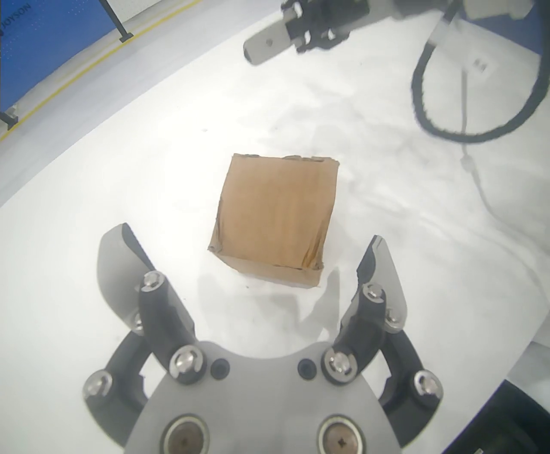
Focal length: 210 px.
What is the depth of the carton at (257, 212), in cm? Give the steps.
Real span: about 7.4 cm
Edge pixels: (218, 205), (328, 225)
Span in pixels = sqrt((328 - 218)^2 + (225 - 205)^2) = 112 px
Distance from the camera = focal length * real span / span in pixels = 210 * 7.4 / 112 = 13.9 cm
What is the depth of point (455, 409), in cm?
13.9
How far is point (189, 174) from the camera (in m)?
0.273
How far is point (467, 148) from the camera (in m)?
0.218
